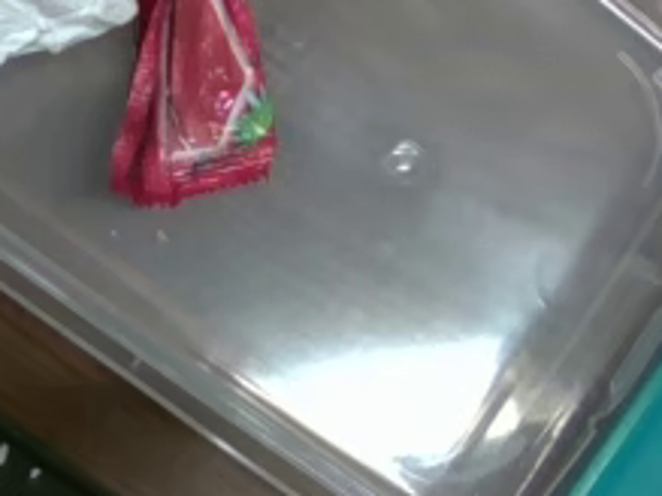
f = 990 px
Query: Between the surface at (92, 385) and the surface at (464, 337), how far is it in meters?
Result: 0.110
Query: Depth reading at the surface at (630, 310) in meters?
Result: 0.310
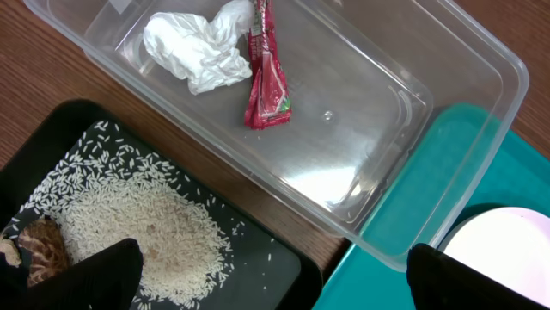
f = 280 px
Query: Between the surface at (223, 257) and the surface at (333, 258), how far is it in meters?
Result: 0.113
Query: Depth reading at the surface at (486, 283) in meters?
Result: 0.065
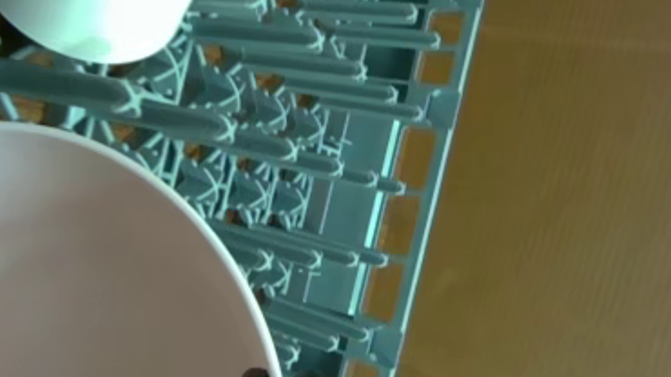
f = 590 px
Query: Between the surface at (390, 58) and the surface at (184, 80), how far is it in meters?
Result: 0.210
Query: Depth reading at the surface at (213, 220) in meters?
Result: 0.348
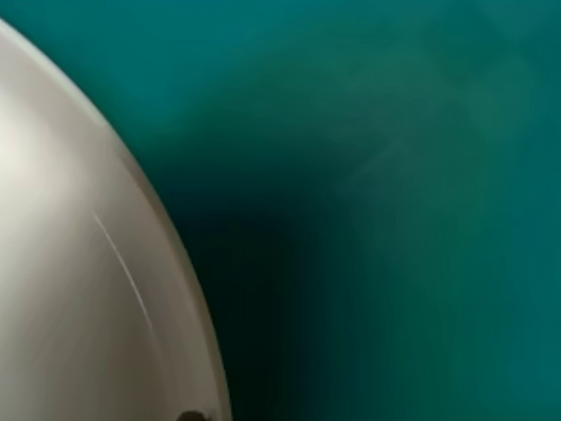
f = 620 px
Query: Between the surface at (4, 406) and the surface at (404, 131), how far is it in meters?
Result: 0.085
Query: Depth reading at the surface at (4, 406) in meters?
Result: 0.105
